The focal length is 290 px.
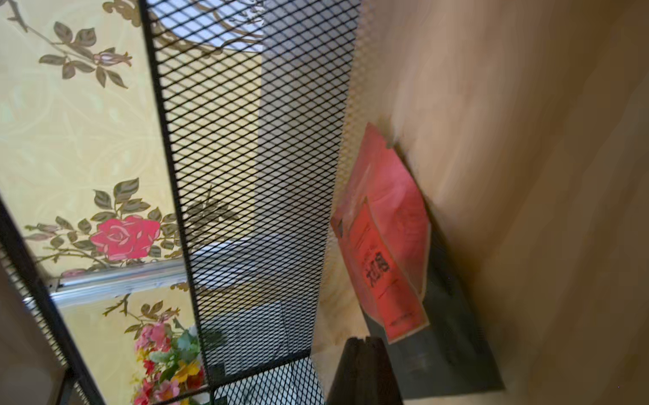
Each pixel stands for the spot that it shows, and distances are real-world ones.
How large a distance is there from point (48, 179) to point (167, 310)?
0.30m

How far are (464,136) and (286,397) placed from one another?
43.7 centimetres

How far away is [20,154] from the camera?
0.45 meters

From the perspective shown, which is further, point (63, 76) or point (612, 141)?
point (63, 76)

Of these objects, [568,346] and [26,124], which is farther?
[26,124]

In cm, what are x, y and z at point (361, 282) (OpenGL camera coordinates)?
(1.9, -3.6, -13.9)

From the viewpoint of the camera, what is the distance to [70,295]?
1.985 ft

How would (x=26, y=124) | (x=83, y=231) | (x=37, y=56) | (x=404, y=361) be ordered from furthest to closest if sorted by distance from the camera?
(x=83, y=231) → (x=26, y=124) → (x=37, y=56) → (x=404, y=361)

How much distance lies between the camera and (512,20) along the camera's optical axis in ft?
0.19

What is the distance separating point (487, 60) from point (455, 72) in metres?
0.01

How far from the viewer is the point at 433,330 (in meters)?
0.10

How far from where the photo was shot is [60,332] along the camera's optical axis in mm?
168

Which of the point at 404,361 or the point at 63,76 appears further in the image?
the point at 63,76

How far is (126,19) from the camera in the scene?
37.7 cm

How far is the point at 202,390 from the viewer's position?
37.1cm

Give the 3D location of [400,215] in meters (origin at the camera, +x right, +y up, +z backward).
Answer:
(0.030, -0.005, -0.109)

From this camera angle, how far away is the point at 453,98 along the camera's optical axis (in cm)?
7.9

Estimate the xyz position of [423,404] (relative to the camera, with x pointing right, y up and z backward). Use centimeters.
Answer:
(3.7, -7.0, -10.7)

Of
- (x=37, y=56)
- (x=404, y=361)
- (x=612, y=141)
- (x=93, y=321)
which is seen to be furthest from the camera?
(x=93, y=321)

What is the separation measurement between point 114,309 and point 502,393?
72.6 cm

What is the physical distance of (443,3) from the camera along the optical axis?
7.6 cm

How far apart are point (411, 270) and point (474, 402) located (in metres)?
0.04

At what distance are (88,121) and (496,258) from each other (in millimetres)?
543
